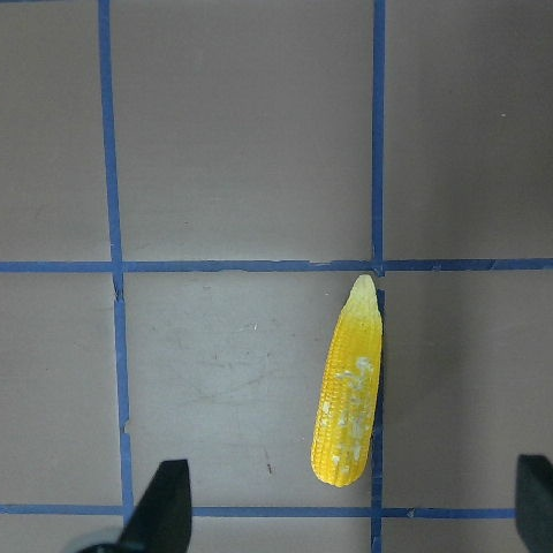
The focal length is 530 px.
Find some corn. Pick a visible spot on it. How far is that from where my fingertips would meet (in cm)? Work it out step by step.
Where the fingertips would meet: pixel (348, 470), depth ≈ 16.0 cm
Corn: pixel (343, 425), depth ≈ 45.6 cm
Ahead = object depth - fingertip depth = 45.6 - 16.0 = 29.6 cm
Right of the fingertips ≈ 1.9 cm
Down from the fingertips ≈ 6.8 cm
Total distance = √(ahead² + right² + down²) = √(29.6² + 1.9² + 6.8²) = 30.4 cm
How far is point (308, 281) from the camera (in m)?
0.491
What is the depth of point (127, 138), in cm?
47.8
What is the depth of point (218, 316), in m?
0.497
